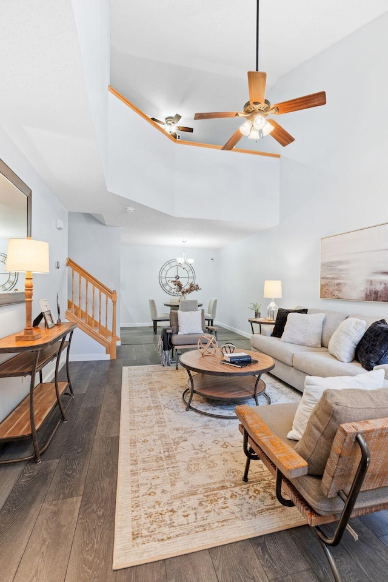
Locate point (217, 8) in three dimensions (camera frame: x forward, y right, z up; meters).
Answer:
(3.92, 0.35, 4.08)

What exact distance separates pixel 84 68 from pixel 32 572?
268 cm

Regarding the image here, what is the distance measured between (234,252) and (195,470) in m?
6.43

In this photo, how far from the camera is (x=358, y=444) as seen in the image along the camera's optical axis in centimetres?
97

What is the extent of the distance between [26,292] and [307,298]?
13.3 feet

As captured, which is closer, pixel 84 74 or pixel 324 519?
pixel 324 519

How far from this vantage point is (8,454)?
205cm

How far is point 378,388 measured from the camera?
122 centimetres

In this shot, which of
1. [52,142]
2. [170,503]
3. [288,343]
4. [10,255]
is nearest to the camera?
[170,503]

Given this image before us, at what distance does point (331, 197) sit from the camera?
4074mm

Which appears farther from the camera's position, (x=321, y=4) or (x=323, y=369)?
(x=321, y=4)

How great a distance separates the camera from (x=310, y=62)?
15.0 feet

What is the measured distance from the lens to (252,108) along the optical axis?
8.85 ft

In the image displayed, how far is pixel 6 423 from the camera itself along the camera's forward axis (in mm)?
2104

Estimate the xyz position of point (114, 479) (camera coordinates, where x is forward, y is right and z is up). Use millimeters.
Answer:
(1793, -526, -1246)

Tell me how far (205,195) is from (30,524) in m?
4.74

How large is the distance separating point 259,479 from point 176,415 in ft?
3.50

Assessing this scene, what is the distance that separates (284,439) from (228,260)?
22.9ft

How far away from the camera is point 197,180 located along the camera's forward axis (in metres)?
4.91

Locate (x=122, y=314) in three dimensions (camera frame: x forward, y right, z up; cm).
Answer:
(826, -218, -73)

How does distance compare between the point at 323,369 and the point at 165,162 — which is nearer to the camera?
the point at 323,369

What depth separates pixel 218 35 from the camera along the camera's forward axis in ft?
14.5

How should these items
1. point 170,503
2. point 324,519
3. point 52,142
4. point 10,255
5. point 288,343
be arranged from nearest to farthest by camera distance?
1. point 324,519
2. point 170,503
3. point 10,255
4. point 52,142
5. point 288,343
